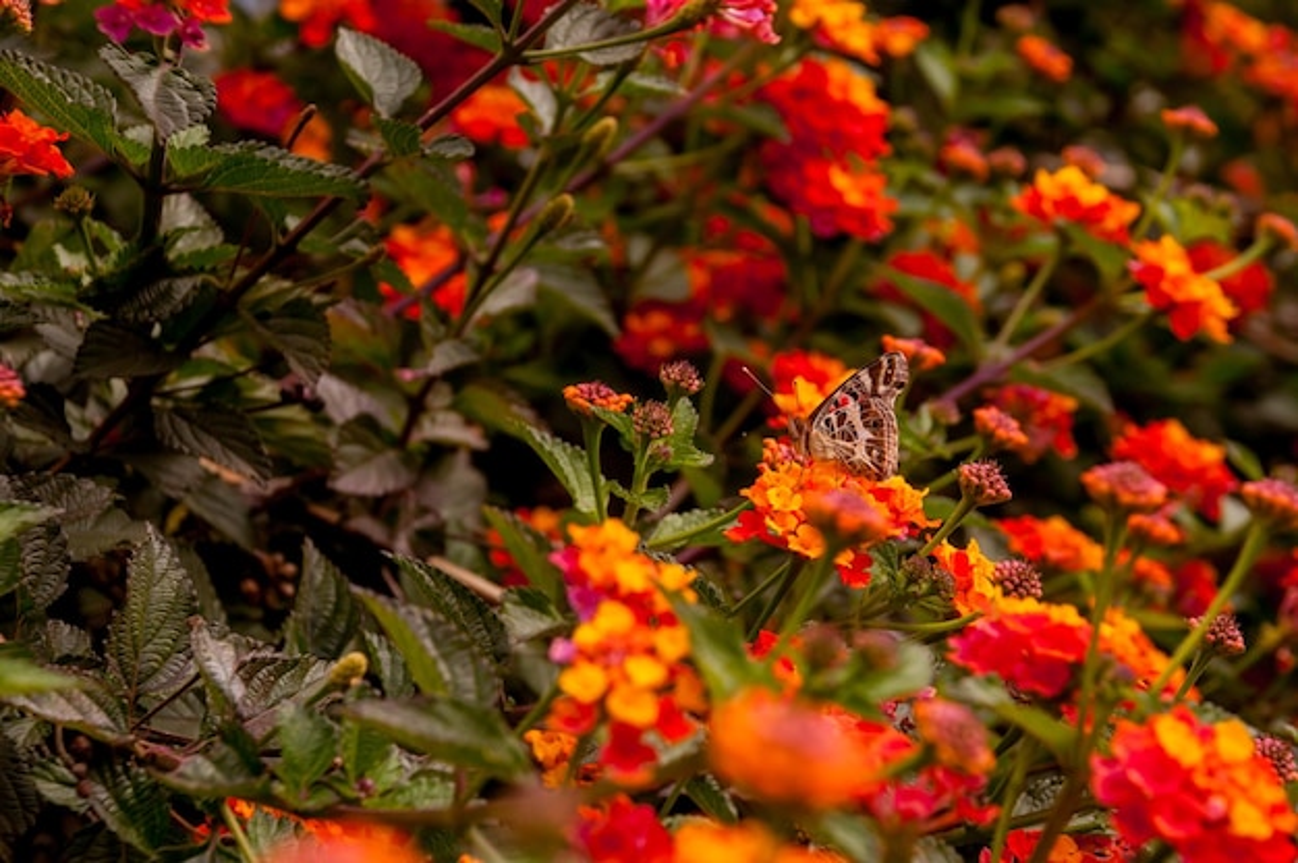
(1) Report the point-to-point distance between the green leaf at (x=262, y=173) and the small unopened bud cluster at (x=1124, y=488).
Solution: 19.3 cm
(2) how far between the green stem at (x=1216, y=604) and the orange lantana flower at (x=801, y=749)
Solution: 12.0 cm
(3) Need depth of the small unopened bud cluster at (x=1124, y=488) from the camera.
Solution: 39.8 cm
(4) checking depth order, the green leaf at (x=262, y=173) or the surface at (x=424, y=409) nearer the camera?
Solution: the green leaf at (x=262, y=173)
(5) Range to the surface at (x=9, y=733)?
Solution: 39.6 cm
